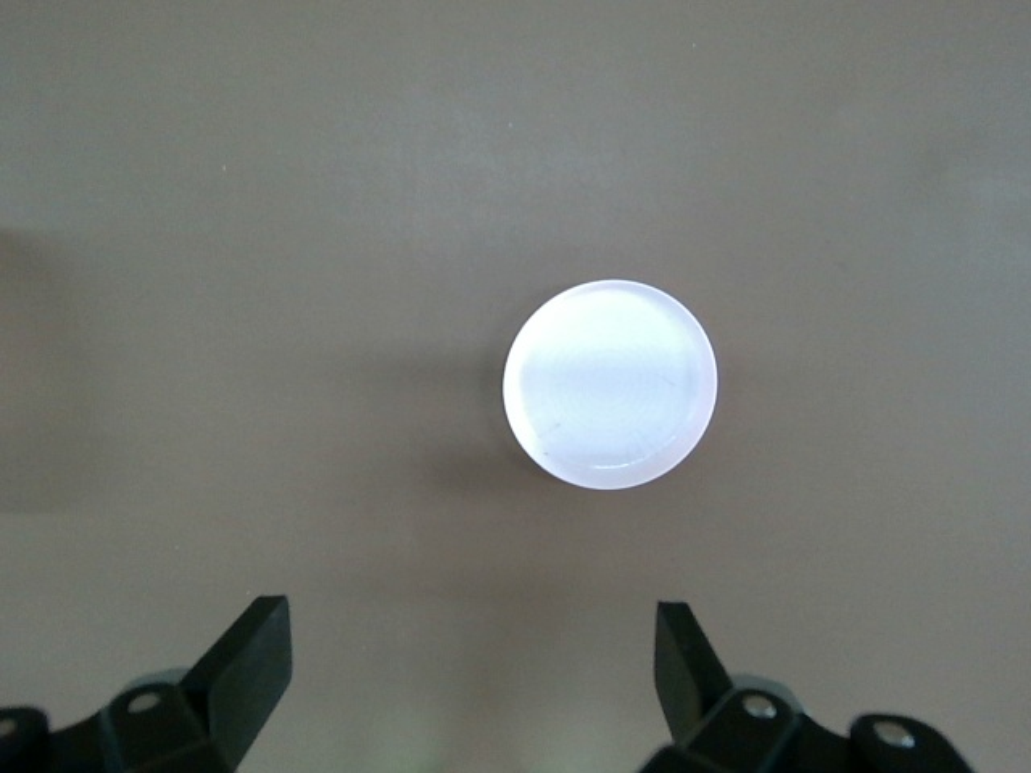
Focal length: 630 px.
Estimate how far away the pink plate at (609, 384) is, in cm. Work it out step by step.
Real span: about 18.6 cm
Edge pixels: (503, 385), (717, 385)
Span in pixels = 717 - 503 = 214 px
Distance from the camera = focal length * real span / span in pixels = 630 * 18.6 / 214 = 54.8 cm
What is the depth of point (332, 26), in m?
0.49
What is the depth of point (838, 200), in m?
0.53
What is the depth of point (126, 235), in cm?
52.7
